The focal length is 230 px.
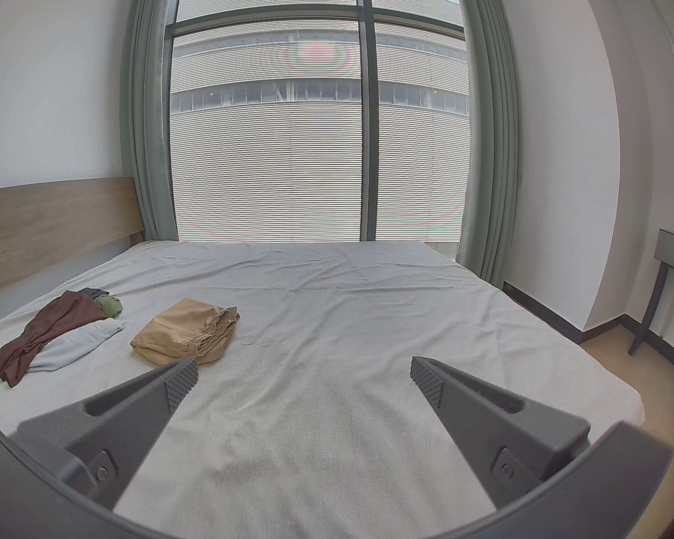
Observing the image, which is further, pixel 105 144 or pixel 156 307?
pixel 105 144

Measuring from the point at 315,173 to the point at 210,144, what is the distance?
0.750 metres

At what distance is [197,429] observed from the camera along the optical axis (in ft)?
1.023

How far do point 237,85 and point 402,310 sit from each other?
1.633m

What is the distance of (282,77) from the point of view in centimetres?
116.9

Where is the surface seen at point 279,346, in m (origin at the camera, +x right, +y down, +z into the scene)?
(-0.136, 0.190, 0.541)

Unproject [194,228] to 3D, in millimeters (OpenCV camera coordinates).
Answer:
(-1007, -274, 1422)

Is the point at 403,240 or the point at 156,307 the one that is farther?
the point at 403,240

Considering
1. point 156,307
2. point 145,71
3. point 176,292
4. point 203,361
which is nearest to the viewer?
point 203,361

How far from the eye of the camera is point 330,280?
913mm

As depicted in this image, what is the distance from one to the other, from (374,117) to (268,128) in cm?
68.4

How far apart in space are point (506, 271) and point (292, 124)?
6.124ft

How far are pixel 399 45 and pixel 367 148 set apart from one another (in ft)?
2.644

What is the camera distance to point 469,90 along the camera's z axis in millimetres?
1198

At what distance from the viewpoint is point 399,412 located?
383mm

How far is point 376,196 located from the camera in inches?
56.96

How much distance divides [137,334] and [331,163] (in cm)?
139.7

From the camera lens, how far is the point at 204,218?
1.410 meters

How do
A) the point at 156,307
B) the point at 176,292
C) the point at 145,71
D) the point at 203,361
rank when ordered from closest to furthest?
the point at 203,361 < the point at 156,307 < the point at 176,292 < the point at 145,71

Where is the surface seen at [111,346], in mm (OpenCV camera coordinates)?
(-589, 227, 428)

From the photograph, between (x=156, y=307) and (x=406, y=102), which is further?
(x=406, y=102)

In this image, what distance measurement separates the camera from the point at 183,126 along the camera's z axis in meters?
1.179

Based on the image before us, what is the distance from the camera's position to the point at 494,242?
1502 mm
